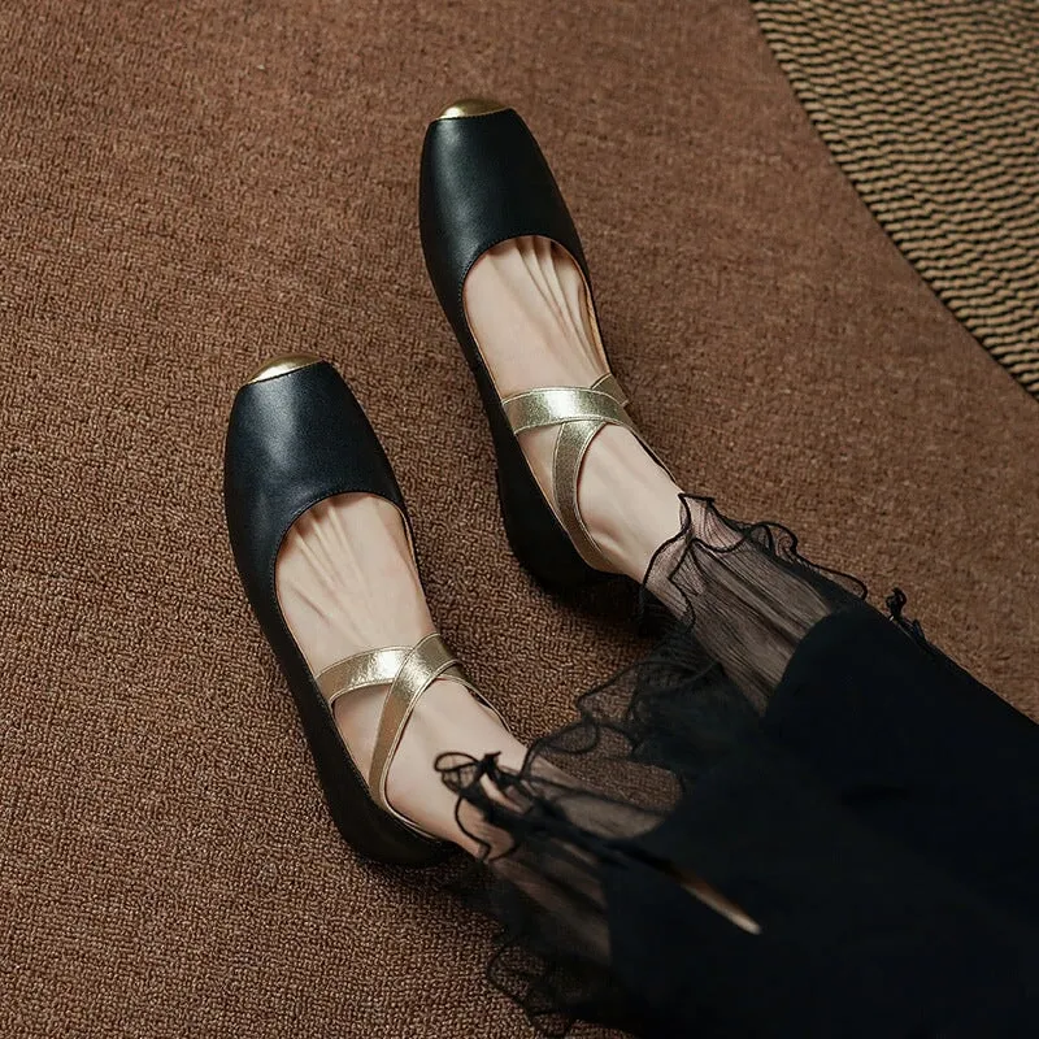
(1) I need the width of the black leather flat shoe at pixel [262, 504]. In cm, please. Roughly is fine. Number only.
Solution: 8
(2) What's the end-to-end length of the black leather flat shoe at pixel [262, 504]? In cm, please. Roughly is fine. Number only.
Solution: 24
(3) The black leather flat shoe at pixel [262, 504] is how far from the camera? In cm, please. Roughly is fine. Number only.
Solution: 78
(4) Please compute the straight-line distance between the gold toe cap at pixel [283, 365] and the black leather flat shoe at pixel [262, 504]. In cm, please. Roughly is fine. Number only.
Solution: 7
